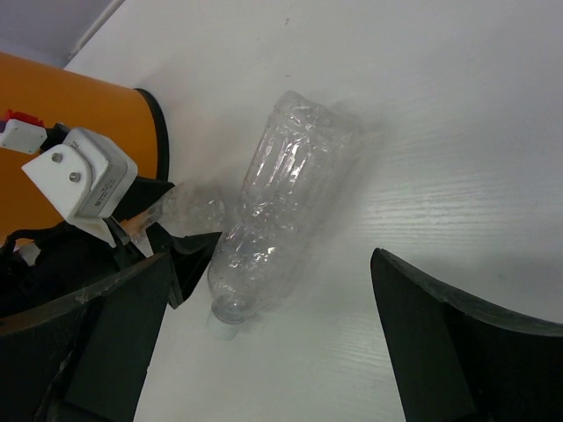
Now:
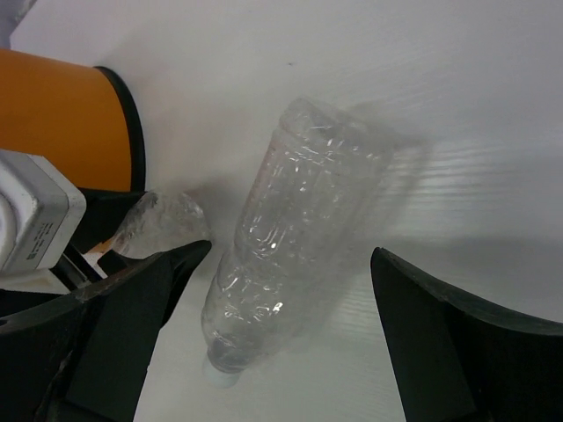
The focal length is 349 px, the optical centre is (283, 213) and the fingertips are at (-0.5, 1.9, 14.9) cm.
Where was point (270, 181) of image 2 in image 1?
[266, 150]
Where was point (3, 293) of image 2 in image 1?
[72, 232]
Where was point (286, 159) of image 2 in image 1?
[277, 133]
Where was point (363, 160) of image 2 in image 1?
[336, 134]
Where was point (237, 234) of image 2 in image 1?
[240, 194]
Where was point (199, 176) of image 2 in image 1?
[211, 174]
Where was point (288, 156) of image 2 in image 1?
[279, 131]
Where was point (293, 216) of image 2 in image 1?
[283, 178]
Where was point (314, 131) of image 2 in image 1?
[298, 110]
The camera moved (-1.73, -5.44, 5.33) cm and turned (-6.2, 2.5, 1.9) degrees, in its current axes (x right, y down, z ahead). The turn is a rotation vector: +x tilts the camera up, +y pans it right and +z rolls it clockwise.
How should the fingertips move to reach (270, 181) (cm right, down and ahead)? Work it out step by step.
In image 1: (266, 150)
Lens distortion: small
Without the rotation = (266, 150) rotated by (6.2, -2.5, -1.9) degrees = (247, 111)
Parallax in y = 111 - 181 = -70 px
Pixels from centre = 111 - 213 = -102 px
Depth = (focal length * move down - pixels from centre * move ahead) / parallax = (349 * (-5.44) - (-102) * 5.33) / (-70) = (-1898.56 - (-543.66)) / (-70) = -1354.9 / (-70) = 19.4 cm
Right of the camera = (x - centre x) * depth / focal length = (270 - 283) * 19.4 / 349 = -0.7 cm
Down from the camera = (y - centre y) * depth / focal length = (181 - 213) * 19.4 / 349 = -1.8 cm
From the fingertips = (right, down, depth) - fingertips = (-0.7, -1.8, 19.4) - (-0.5, 1.9, 14.9) = (-0.2, -3.7, 4.5) cm
Between the fingers? no
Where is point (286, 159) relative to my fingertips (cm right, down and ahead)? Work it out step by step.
In image 1: (277, 133)
Lens distortion: small
Without the rotation = (277, 133) rotated by (6.2, -2.5, -1.9) degrees = (258, 92)
Parallax in y = 92 - 159 = -67 px
Pixels from centre = 92 - 213 = -121 px
Depth = (focal length * move down - pixels from centre * move ahead) / parallax = (349 * (-5.44) - (-121) * 5.33) / (-67) = (-1898.56 - (-644.93)) / (-67) = -1253.63 / (-67) = 18.7 cm
Right of the camera = (x - centre x) * depth / focal length = (286 - 283) * 18.7 / 349 = 0.2 cm
Down from the camera = (y - centre y) * depth / focal length = (159 - 213) * 18.7 / 349 = -2.9 cm
From the fingertips = (right, down, depth) - fingertips = (0.2, -2.9, 18.7) - (-0.5, 1.9, 14.9) = (0.7, -4.8, 3.8) cm
Between the fingers? no
